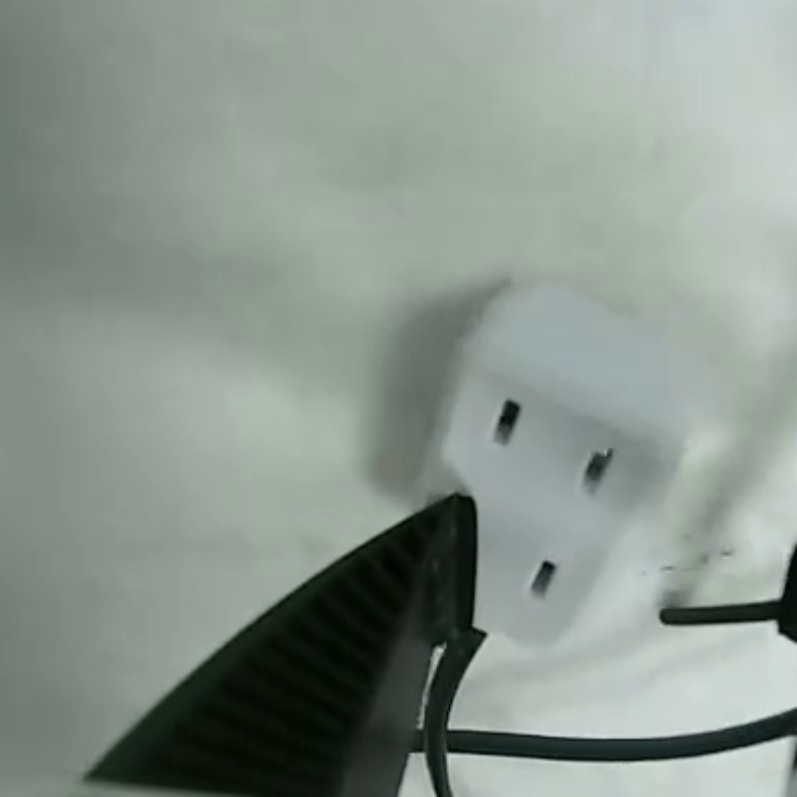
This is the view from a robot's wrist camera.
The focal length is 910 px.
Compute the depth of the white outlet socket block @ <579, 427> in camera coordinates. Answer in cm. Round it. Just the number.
13
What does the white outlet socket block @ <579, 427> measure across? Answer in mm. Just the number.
42
